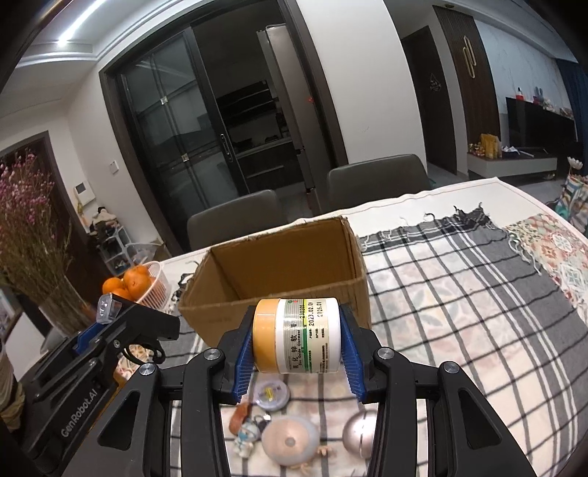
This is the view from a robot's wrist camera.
Query: Now find how far the silver ball at (361, 433) is from the white ointment jar at (296, 339).
Result: It's about 0.6 ft.
Query: Now find how far the spot at (364, 155) is from the spot at (429, 231).
Result: It's about 3.5 ft.
Query: Now find how far the spot at (113, 160) is from the spot at (150, 190).
Result: It's about 1.5 ft.
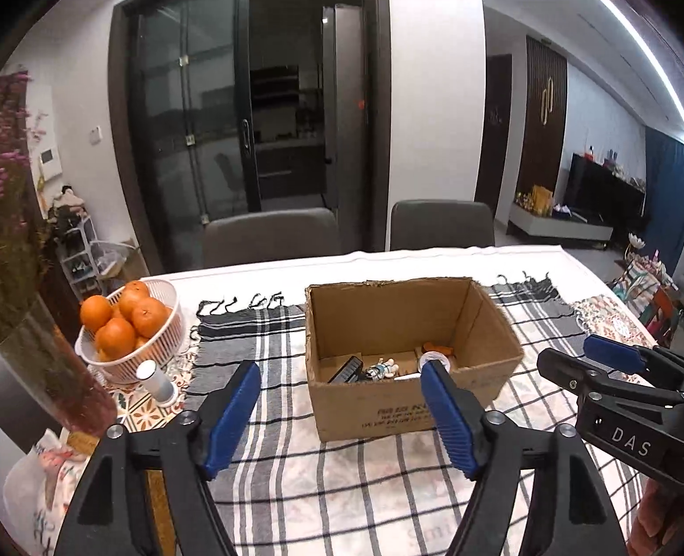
Query: Now find how far the spot at (404, 135) is from the grey-and-white checked tablecloth at (273, 347).
Result: It's about 4.3 ft.
Query: Now find how far the small white-and-blue figurine at (383, 368) is from the open brown cardboard box at (409, 391).
Result: It's about 0.5 ft.
Query: Now find how far the spot at (124, 341) is from the spot at (158, 191).
Result: It's about 4.7 ft.
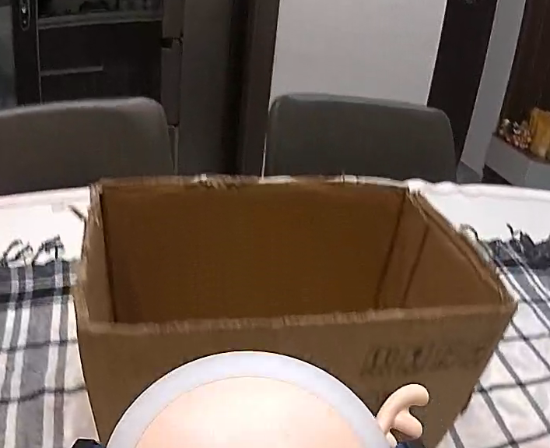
Query: Now find how far the spot at (494, 216) is from the spot at (53, 36).
Result: It's about 10.3 ft.
Query: Now find how far the spot at (305, 28) is from the spot at (495, 161).
Result: It's about 6.0 ft.
Query: Now find how far the spot at (164, 91) is from the spot at (222, 169).
Result: It's about 1.2 ft.
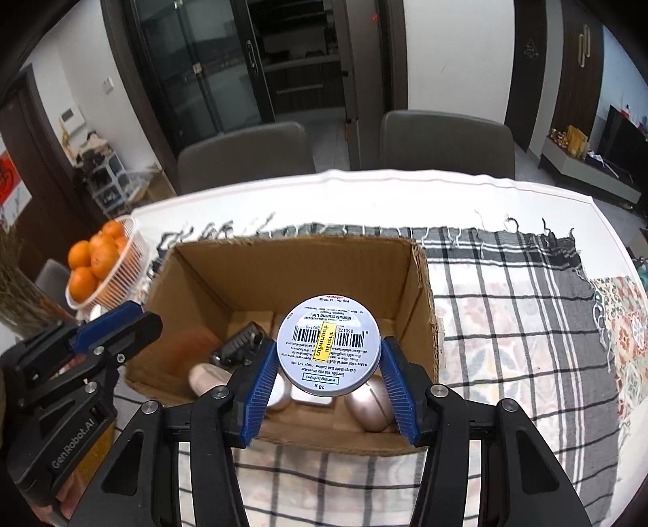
Query: Now find how far the spot at (230, 343) is from the single cardboard box at (420, 292).
Result: It's about 0.7 ft.
Query: Now find how far the spot at (204, 383) is from the spot at (194, 193).
Result: It's about 1.8 ft.
Query: Now find how far the spot at (304, 356) is from the spot at (369, 245).
Result: It's about 0.4 ft.
